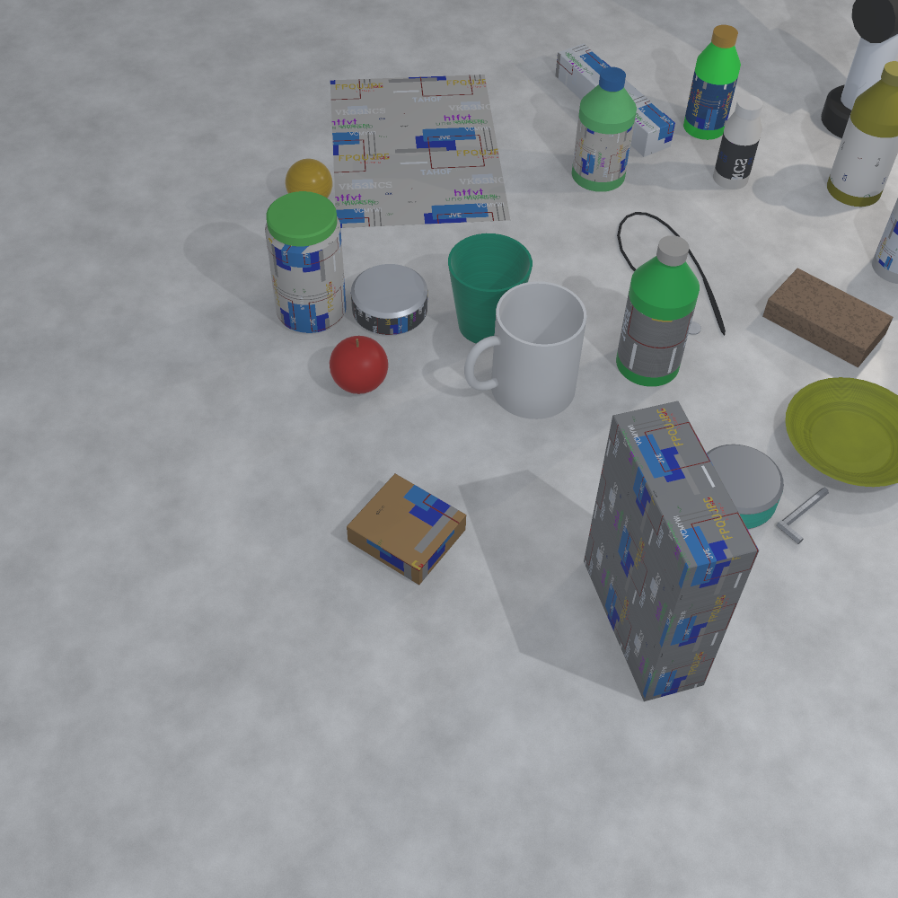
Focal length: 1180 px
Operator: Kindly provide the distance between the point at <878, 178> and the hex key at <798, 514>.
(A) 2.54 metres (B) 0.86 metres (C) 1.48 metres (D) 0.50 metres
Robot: D
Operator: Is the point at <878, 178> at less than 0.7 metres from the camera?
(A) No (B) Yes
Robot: A
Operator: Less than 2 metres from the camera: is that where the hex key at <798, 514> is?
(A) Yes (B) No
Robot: A
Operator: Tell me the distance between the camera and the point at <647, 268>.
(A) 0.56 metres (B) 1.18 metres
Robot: B
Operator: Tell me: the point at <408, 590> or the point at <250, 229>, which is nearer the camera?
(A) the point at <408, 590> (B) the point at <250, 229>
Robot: A
